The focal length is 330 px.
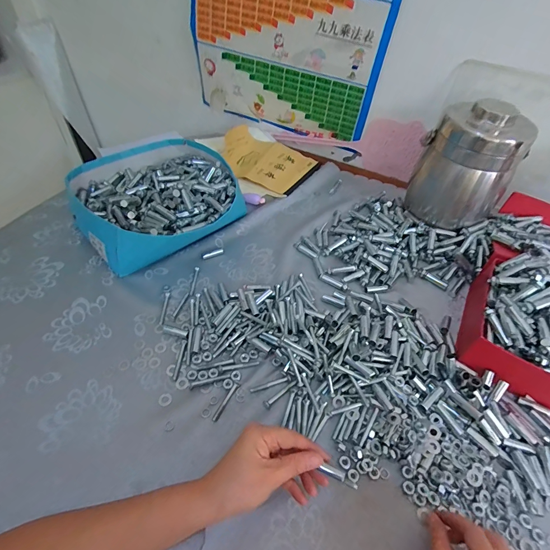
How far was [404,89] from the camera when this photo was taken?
701mm

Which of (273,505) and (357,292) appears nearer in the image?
(273,505)

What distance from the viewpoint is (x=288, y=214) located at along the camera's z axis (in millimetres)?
694

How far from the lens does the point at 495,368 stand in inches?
17.18

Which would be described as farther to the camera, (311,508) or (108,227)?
(108,227)

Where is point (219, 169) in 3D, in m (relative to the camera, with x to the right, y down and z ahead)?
(-0.109, -0.205, 0.637)

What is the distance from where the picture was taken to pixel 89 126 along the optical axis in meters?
1.18

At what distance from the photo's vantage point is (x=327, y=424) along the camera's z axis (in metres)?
0.41

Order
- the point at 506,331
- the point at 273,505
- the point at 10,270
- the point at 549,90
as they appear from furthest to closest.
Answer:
the point at 549,90 → the point at 10,270 → the point at 506,331 → the point at 273,505

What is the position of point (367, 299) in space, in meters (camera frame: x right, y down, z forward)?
(0.155, 0.041, 0.545)

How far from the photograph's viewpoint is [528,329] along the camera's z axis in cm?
42.1

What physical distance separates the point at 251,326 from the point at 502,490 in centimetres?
35.5

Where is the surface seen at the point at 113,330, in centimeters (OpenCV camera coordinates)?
(-23.9, 8.1, 48.2)

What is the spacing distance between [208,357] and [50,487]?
21.5 centimetres

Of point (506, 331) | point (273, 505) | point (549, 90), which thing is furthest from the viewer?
point (549, 90)

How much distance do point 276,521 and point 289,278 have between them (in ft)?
1.10

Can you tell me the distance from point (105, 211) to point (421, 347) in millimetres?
559

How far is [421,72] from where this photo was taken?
67.1cm

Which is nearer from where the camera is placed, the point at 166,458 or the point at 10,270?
the point at 166,458

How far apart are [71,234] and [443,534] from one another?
0.69 metres

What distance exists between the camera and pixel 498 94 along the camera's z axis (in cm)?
62.9

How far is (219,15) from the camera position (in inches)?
29.48
